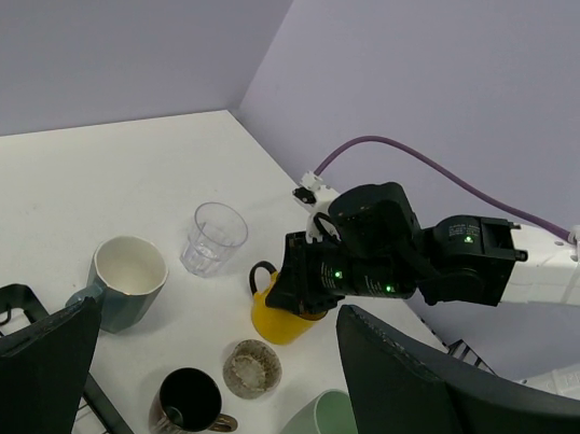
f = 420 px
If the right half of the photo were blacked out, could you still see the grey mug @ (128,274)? yes
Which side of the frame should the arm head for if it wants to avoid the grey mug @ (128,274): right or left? right
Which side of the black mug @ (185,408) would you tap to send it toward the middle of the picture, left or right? left
